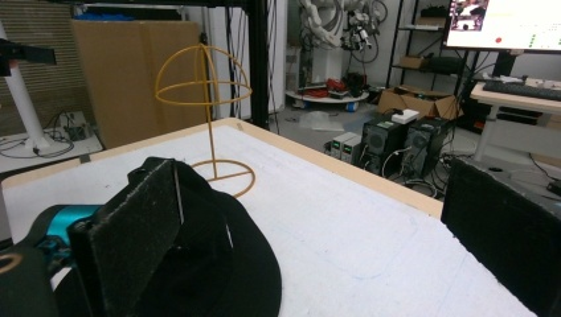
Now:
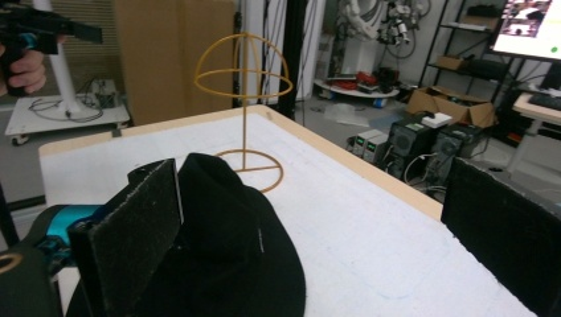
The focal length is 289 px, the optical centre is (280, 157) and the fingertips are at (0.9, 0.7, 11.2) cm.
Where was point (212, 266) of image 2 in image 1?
[180, 263]
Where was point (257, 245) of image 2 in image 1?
[226, 241]
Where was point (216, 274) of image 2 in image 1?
[185, 271]
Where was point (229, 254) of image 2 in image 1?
[195, 249]
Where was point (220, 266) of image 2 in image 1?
[188, 262]
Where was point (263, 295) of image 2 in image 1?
[240, 291]
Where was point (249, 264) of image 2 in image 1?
[219, 260]
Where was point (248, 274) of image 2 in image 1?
[218, 268]
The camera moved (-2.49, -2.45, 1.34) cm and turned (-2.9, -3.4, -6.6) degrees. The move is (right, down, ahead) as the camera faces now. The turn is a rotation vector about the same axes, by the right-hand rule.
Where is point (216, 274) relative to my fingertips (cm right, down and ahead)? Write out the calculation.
Match in image 1: (185, 271)
Lens distortion: small
With the camera's turn undone = (185, 271) rotated by (2.9, 3.4, 6.6) degrees = (194, 242)
Shift in y = 242 - 274 = -32 px
Pixels from centre = 242 - 157 = 85 px
Depth = (focal length × move down - pixels from centre × move ahead) / shift = (289 × (-2.45) - 85 × 1.34) / (-32) = (-708.05 - 113.9) / (-32) = -821.95 / (-32) = 25.7 cm
Right of the camera = (x - centre x) × depth / focal length = (216 - 280) × 25.7 / 289 = -5.7 cm
Down from the camera = (y - centre y) × depth / focal length = (274 - 157) × 25.7 / 289 = 10.4 cm
From the fingertips = (right, down, depth) - fingertips = (-5.7, 10.4, 25.7) - (0.9, 0.7, 11.2) = (-6.6, 9.7, 14.5) cm
Between the fingers? no
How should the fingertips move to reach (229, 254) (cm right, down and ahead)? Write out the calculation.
Match in image 1: (195, 249)
Lens distortion: small
With the camera's turn undone = (195, 249) rotated by (2.9, 3.4, 6.6) degrees = (206, 223)
Shift in y = 223 - 254 = -31 px
Pixels from centre = 223 - 157 = 66 px
Depth = (focal length × move down - pixels from centre × move ahead) / shift = (289 × (-2.45) - 66 × 1.34) / (-31) = (-708.05 - 88.44) / (-31) = -796.49 / (-31) = 25.7 cm
Right of the camera = (x - centre x) × depth / focal length = (229 - 280) × 25.7 / 289 = -4.5 cm
Down from the camera = (y - centre y) × depth / focal length = (254 - 157) × 25.7 / 289 = 8.6 cm
From the fingertips = (right, down, depth) - fingertips = (-4.5, 8.6, 25.7) - (0.9, 0.7, 11.2) = (-5.4, 7.9, 14.5) cm
Between the fingers? no
